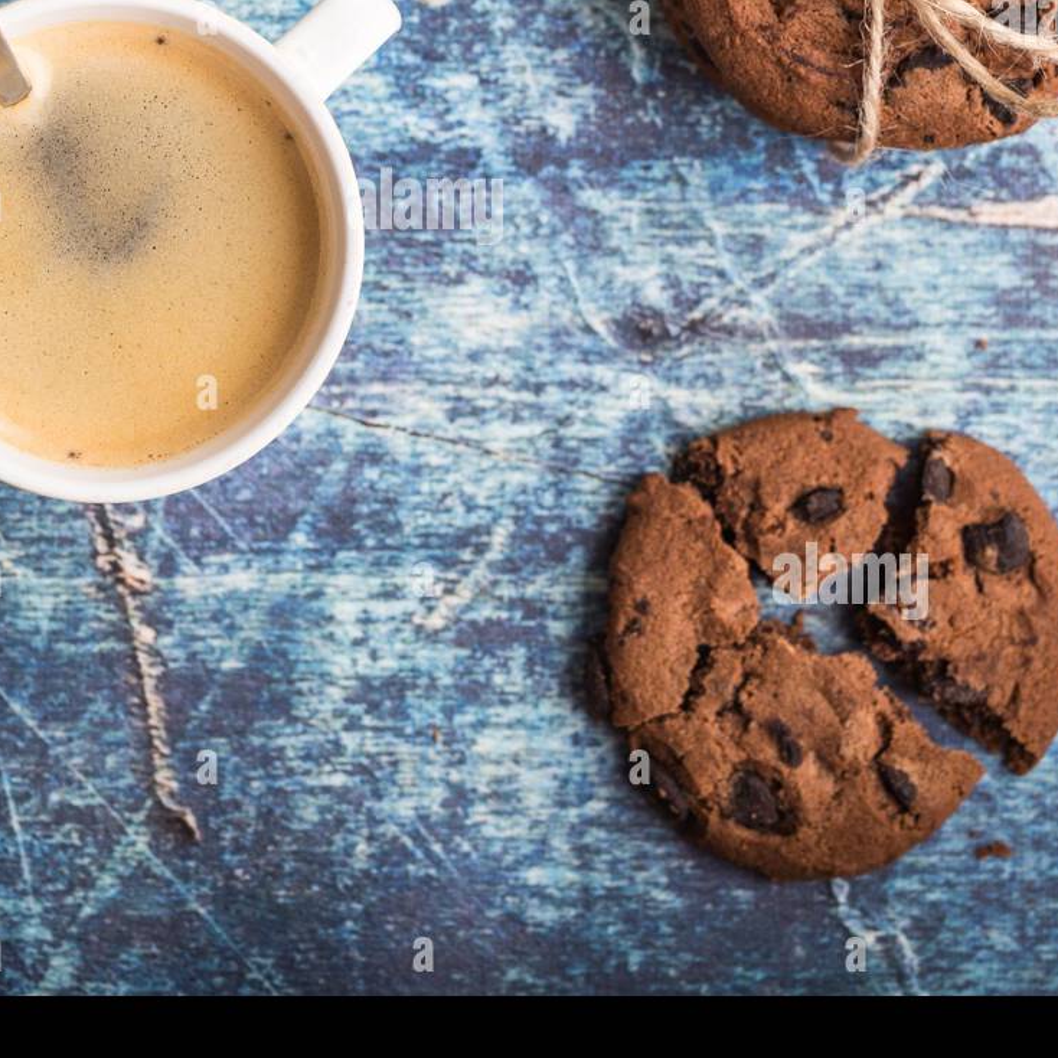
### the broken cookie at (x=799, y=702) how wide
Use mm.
About 75 mm

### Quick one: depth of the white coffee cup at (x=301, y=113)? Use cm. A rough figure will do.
About 33 cm

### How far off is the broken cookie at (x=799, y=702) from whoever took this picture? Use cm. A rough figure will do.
About 37 cm

